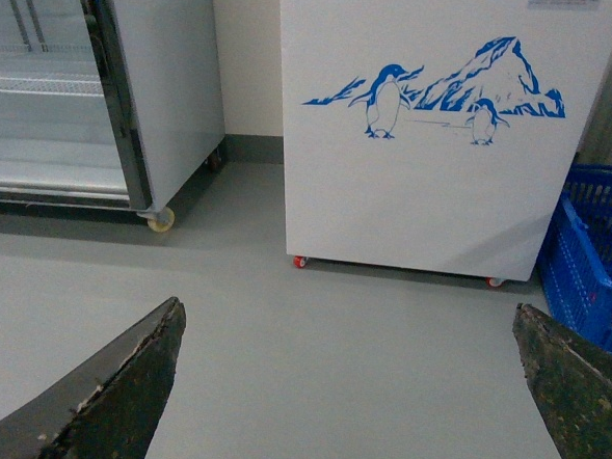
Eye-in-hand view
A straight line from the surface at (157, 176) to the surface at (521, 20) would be 28.7 in long.
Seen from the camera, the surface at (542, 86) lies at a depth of 24.6 in.
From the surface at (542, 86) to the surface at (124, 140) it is 29.8 in.
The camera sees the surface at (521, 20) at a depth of 23.1 in.
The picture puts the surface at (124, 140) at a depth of 32.8 in.
